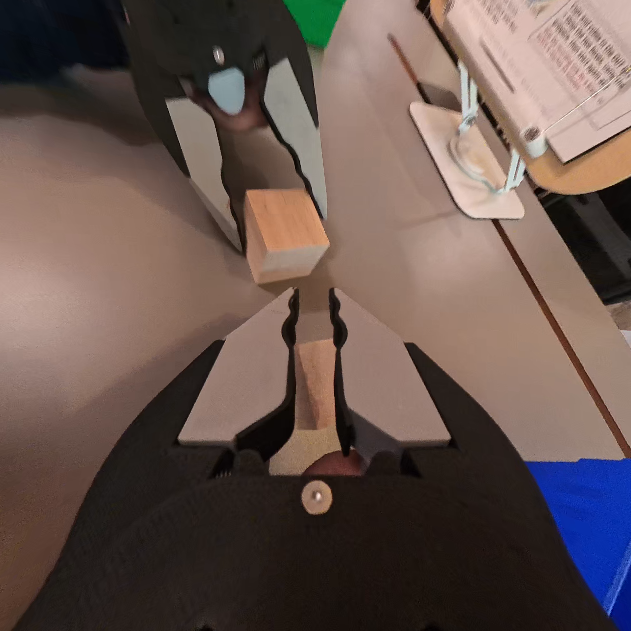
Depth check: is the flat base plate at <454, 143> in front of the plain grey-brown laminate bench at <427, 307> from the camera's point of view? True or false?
False.
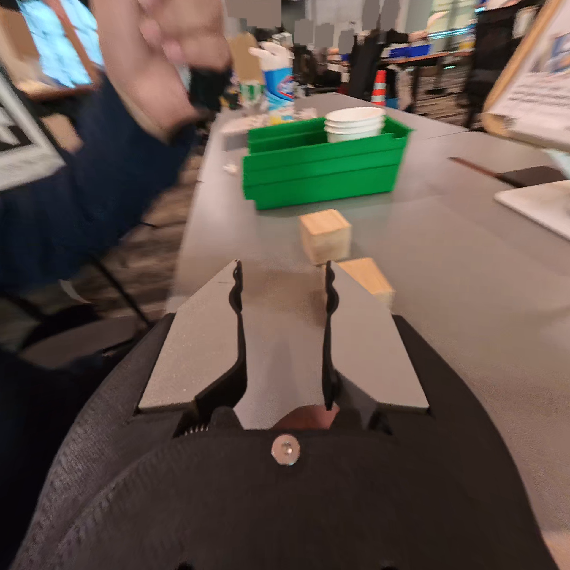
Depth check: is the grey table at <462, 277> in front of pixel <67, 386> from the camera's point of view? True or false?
True.
